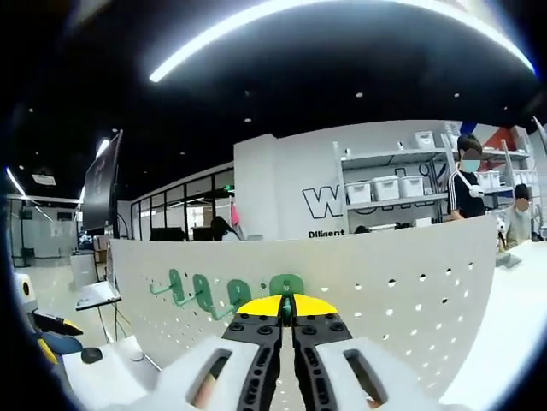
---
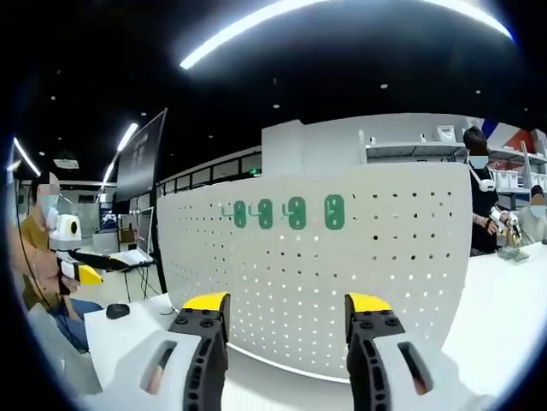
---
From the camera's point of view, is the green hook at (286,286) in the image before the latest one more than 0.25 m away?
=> no
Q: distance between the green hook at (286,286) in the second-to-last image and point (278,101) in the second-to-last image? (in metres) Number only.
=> 2.55
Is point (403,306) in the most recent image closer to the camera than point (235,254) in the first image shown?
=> no
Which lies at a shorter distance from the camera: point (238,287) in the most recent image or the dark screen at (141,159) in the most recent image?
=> point (238,287) in the most recent image
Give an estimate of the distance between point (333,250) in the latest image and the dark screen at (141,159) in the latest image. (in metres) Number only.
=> 0.87
